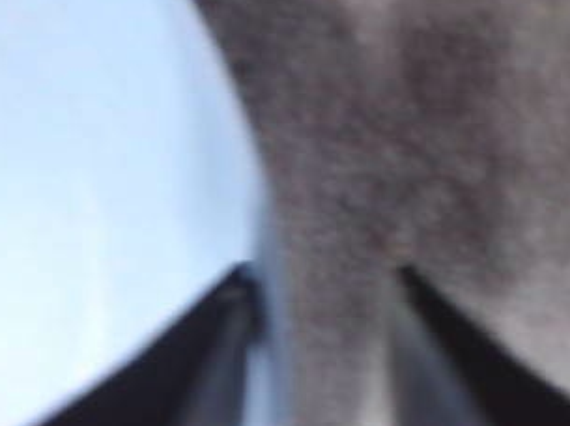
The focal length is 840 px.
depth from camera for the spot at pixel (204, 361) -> 10 cm
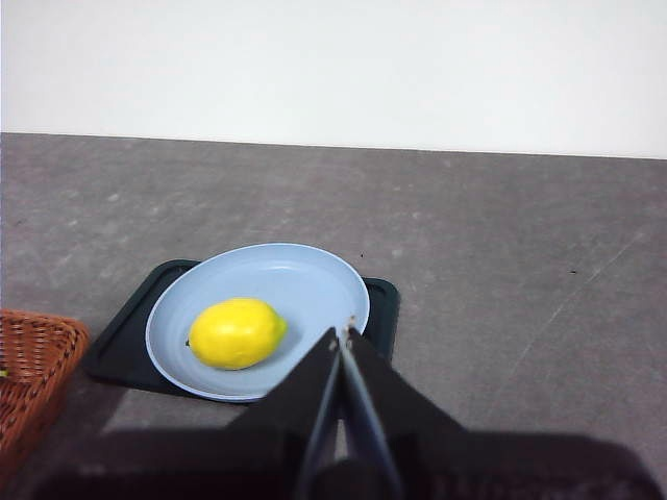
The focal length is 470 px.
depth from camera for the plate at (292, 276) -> 50 cm
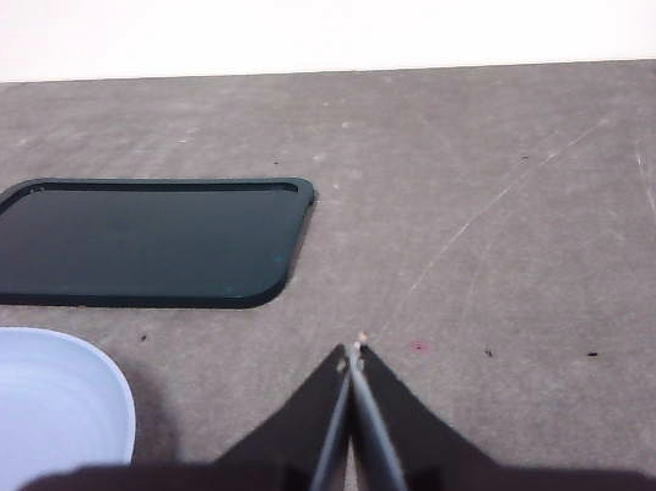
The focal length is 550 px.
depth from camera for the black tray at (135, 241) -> 41 cm
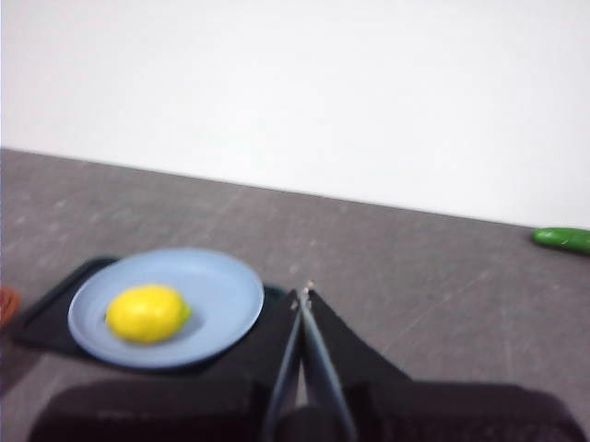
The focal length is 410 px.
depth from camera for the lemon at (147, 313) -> 40 cm
